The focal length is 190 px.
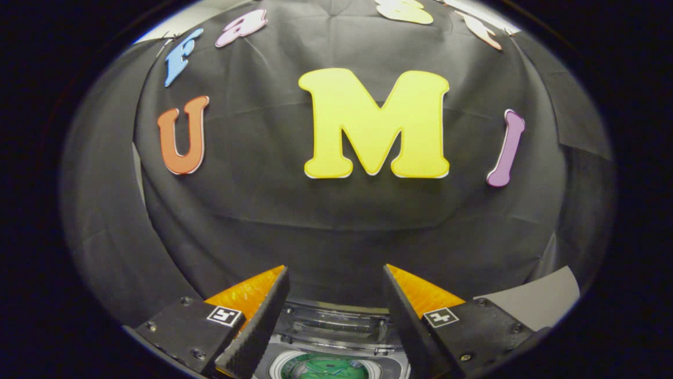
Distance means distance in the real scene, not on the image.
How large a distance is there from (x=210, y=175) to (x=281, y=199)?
261mm

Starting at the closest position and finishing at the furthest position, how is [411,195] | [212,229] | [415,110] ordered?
[415,110] < [411,195] < [212,229]

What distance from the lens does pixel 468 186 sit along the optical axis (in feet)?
1.367

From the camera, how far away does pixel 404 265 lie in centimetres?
52.6

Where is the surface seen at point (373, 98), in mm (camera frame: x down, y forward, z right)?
(-237, 371, 81)

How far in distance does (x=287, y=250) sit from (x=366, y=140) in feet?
1.438

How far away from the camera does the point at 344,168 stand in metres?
0.439

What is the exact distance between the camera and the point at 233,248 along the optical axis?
58.5cm

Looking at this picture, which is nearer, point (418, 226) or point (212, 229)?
point (418, 226)

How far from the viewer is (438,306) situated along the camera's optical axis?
7.5 cm

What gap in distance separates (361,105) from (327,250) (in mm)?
461

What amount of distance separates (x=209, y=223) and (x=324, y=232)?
0.431 meters

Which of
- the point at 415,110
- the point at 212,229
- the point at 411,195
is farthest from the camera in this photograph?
the point at 212,229

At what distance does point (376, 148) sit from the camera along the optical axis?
1.354 feet

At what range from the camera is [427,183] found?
431mm

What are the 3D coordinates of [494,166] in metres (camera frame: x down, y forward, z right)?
(-0.080, 0.382, 0.443)

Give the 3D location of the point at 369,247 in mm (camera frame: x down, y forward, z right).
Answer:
(192, 514, 94)

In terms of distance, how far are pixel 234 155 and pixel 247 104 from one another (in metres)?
0.164

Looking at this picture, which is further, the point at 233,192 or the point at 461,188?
the point at 233,192

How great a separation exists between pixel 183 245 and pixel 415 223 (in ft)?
3.093

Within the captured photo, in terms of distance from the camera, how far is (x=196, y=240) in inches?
23.50

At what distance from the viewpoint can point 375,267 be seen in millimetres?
539

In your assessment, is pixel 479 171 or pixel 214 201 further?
pixel 214 201
